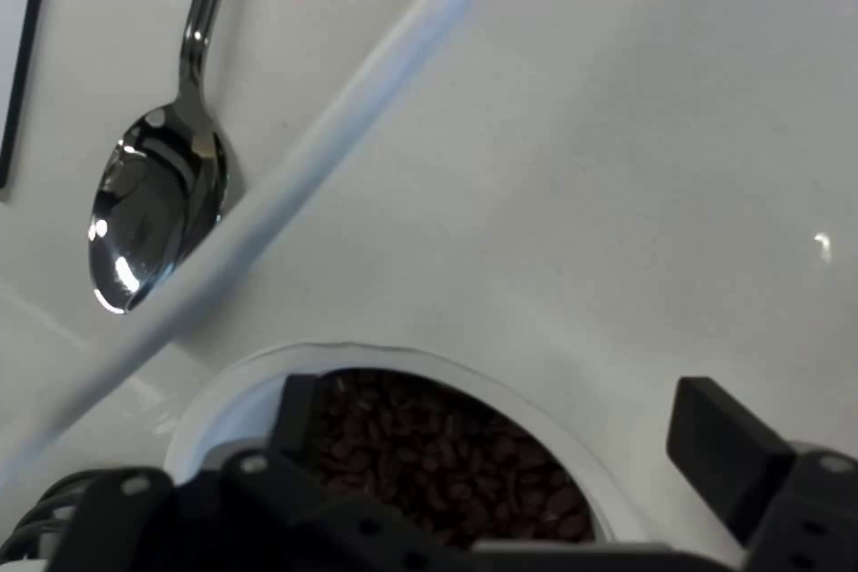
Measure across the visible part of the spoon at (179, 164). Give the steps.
Actual span ~ 4.1 cm
Edges: (123, 134), (230, 191)
Span in pixels = sqrt((230 - 123)**2 + (191 - 134)**2) = 121 px
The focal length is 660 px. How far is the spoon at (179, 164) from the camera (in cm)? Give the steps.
Depth = focal length * actual span / span in pixels = 660 * 4.1 / 121 = 22.4 cm
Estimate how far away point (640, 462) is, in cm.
20.7
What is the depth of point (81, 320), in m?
0.28
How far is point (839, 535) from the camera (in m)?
0.09
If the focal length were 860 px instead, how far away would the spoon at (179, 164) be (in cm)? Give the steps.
Depth = focal length * actual span / span in pixels = 860 * 4.1 / 121 = 29.1 cm
